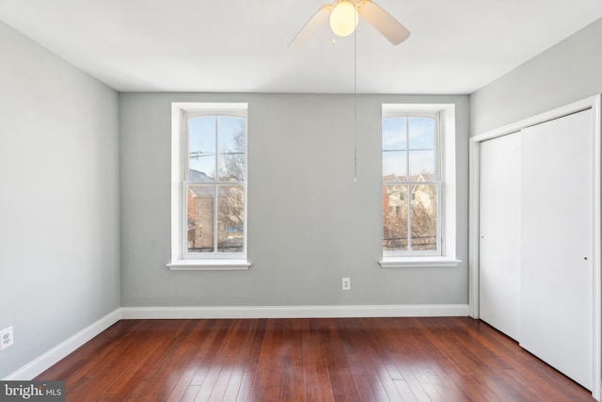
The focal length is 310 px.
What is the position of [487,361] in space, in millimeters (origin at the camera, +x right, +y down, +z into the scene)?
(1527, 1308, 2496)

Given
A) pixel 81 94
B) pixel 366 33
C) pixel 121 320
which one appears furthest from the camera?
pixel 121 320

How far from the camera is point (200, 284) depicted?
3385 millimetres

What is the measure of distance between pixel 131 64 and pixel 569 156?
360cm

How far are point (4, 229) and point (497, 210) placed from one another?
411cm

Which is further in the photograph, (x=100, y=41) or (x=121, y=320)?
(x=121, y=320)

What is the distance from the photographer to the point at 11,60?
2.10m

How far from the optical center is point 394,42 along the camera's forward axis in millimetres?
1559

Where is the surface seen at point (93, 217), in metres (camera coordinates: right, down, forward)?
(-2.00, 0.15, 2.94)

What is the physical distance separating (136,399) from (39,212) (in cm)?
155

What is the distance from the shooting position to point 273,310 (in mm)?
3379

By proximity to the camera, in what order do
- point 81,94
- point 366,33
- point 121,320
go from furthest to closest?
point 121,320 → point 81,94 → point 366,33

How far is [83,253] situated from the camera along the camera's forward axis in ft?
9.21

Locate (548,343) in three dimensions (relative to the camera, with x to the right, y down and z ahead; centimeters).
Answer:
(198, 113, 244)

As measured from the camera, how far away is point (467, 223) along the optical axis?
3461mm

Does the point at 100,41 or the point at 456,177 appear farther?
the point at 456,177

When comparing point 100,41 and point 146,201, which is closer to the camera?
point 100,41

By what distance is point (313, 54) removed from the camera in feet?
8.16

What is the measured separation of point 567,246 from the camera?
2.28 m

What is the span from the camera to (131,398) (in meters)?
2.03

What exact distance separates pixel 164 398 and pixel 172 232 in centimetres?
176

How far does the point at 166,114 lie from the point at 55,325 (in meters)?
2.22

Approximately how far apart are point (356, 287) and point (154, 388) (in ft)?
6.92
